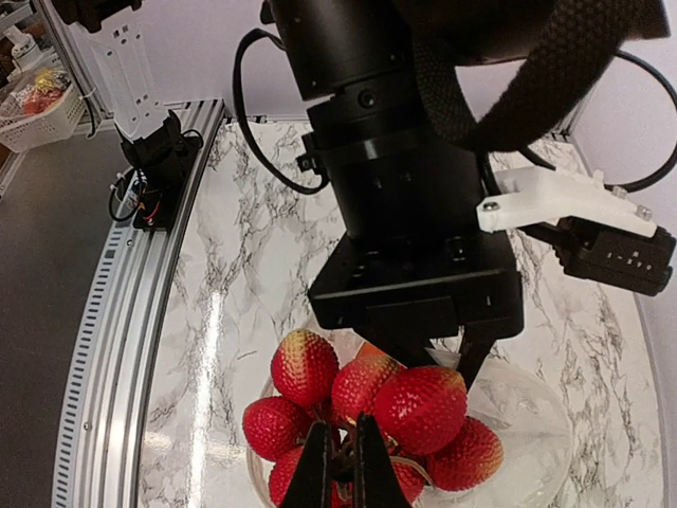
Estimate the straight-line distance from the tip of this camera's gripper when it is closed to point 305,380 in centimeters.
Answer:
7.0

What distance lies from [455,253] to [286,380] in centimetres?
10.1

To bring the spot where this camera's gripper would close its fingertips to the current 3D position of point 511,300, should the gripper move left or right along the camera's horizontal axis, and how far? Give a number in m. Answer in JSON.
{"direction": "right", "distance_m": 0.051}

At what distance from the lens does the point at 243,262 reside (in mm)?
483

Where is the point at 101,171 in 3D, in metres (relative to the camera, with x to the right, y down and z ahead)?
(-0.430, -0.148, 0.583)

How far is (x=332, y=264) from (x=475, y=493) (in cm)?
36.9

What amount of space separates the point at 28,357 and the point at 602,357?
83.3 cm

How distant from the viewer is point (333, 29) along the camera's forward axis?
95 mm

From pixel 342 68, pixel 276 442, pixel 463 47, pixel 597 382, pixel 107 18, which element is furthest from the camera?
pixel 597 382

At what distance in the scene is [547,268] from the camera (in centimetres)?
47.0

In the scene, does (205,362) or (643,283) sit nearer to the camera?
(643,283)

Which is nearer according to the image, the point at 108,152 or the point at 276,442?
the point at 276,442

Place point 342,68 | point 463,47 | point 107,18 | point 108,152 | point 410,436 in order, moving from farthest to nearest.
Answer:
point 108,152 > point 107,18 > point 410,436 > point 342,68 > point 463,47

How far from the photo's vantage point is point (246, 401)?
1.276 feet

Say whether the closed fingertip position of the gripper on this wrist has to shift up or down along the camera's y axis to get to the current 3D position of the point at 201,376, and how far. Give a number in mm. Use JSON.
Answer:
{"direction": "down", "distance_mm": 98}

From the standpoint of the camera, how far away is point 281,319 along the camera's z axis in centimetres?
44.1

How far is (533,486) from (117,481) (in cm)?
49.7

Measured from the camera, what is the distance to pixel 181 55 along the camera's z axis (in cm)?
59.3

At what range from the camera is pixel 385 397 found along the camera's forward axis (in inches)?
5.27

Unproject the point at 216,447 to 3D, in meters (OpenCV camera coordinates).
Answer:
(-0.129, 0.222, 0.360)

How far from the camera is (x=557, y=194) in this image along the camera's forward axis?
10.6 centimetres

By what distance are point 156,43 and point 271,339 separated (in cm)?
58.2

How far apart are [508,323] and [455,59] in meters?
0.078

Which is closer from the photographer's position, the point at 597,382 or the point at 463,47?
the point at 463,47

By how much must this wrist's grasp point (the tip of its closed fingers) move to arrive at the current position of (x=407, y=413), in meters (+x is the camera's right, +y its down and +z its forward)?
(0.028, 0.009, 0.033)

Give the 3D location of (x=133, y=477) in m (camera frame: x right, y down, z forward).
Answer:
(-0.234, 0.270, 0.334)

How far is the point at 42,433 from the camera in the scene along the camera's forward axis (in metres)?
0.347
